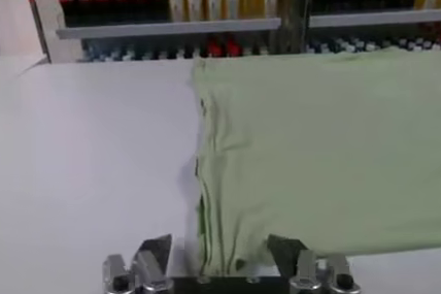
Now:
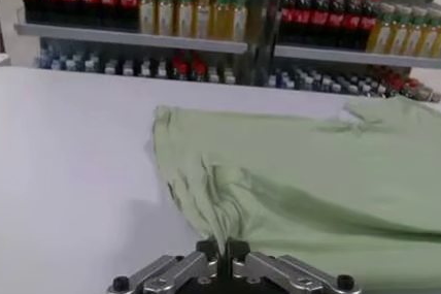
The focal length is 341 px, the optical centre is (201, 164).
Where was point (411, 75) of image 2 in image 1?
out of view
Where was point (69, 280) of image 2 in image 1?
[88, 235]
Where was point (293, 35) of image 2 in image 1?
[329, 3]
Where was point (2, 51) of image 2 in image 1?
[47, 56]
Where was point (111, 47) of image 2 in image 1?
[146, 40]
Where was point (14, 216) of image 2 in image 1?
[44, 186]
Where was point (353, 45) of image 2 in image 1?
[399, 4]
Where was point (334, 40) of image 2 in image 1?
[376, 2]
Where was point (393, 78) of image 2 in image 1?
out of view
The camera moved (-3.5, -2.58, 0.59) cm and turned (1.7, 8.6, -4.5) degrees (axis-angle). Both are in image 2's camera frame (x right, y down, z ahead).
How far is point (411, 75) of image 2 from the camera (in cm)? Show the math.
Same point in image 1: out of view, so can't triangulate
Depth by eye ~ 184.2 cm
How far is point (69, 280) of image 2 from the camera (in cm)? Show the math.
Same point in image 1: (88, 235)
Lens distortion: small
Without the rotation = (88, 235) rotated by (-1.7, -8.6, 4.5) degrees = (21, 239)
Parallax in x = 21 - 69 = -48 px
Pixels from centre = 21 - 201 = -180 px
Depth = (focal length * move right - pixels from centre * move ahead) / parallax = (341 * (-3.5) - (-180) * 0.59) / (-48) = (-1193.5 - (-106.2)) / (-48) = -1087.3 / (-48) = 22.7 cm
